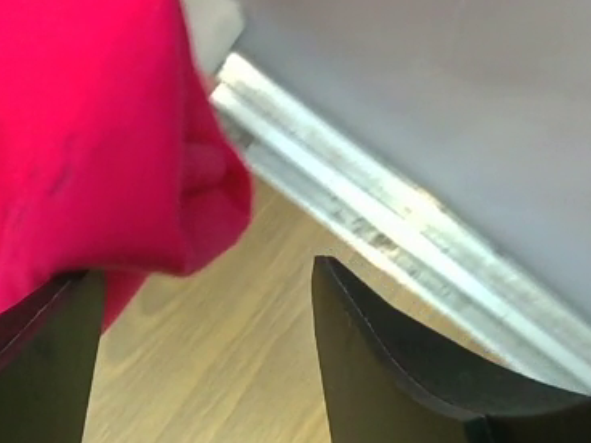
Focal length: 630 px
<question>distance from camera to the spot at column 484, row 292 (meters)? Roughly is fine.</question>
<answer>Roughly 0.32 m</answer>
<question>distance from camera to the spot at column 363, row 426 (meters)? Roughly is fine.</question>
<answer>Roughly 0.10 m</answer>
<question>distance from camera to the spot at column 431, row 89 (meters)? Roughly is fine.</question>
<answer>Roughly 0.21 m</answer>
